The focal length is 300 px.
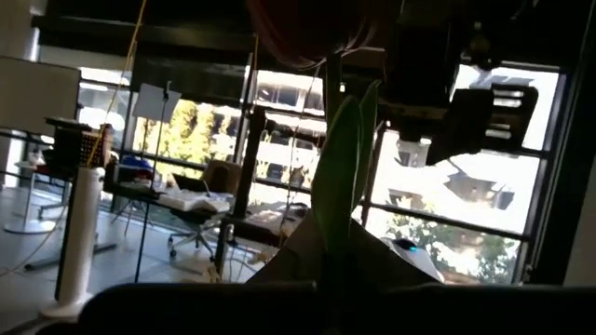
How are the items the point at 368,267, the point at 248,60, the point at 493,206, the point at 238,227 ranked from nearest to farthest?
the point at 368,267
the point at 238,227
the point at 493,206
the point at 248,60

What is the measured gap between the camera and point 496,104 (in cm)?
23.4

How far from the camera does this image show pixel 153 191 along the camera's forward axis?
2.258 metres

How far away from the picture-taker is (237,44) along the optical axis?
355.2 centimetres

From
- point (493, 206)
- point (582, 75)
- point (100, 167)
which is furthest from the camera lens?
point (493, 206)

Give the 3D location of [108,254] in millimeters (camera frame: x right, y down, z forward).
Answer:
(-1923, 842, 2986)

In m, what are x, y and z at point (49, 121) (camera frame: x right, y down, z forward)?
(-1.940, -0.378, 2.304)

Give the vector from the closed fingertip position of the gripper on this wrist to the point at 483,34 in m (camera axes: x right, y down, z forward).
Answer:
(0.162, -0.147, 0.171)

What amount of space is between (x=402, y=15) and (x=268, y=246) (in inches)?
35.17

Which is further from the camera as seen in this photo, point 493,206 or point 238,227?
point 493,206

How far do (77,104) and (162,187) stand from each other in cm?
209.1

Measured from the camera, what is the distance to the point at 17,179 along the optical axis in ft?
13.201

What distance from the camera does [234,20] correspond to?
11.606 ft

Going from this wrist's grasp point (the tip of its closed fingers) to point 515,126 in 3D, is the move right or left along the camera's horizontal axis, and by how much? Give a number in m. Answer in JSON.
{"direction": "right", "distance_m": 0.161}

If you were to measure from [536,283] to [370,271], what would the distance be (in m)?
0.589

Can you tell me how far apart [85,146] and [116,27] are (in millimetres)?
2480

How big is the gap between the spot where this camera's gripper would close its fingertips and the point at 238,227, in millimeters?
999

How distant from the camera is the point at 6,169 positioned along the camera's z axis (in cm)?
398.5

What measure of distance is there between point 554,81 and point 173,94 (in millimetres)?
3763

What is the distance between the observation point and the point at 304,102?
11.429 feet

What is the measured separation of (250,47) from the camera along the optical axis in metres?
3.521

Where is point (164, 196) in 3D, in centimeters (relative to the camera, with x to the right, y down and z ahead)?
(-94.0, 18.2, 206.9)

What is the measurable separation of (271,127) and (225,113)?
2738 mm

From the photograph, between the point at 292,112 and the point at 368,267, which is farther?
the point at 292,112

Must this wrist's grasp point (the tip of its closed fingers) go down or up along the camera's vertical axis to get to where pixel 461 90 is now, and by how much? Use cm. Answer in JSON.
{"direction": "up", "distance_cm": 8.6}

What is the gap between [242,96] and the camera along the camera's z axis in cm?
362.1

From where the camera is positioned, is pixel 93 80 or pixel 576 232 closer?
pixel 576 232
